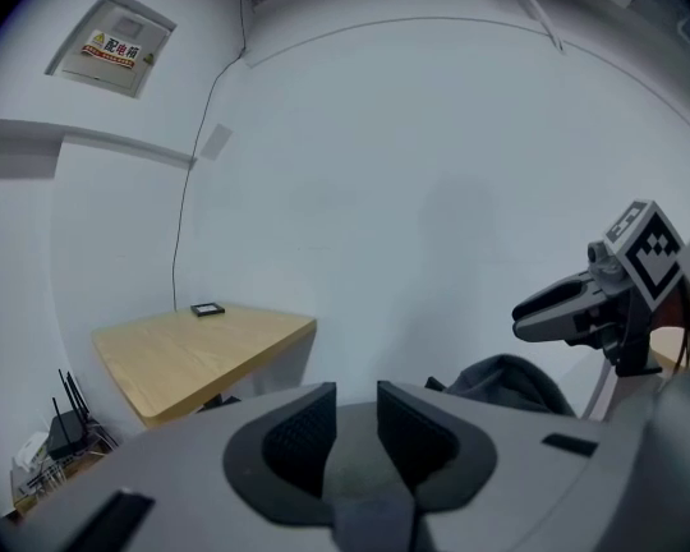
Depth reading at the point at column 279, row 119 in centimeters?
approx. 70.8 cm
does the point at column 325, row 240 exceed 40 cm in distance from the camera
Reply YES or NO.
YES
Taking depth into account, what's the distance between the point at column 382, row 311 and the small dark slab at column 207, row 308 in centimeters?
approx. 72.8 cm
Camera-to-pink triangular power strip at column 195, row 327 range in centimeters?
pink triangular power strip not visible
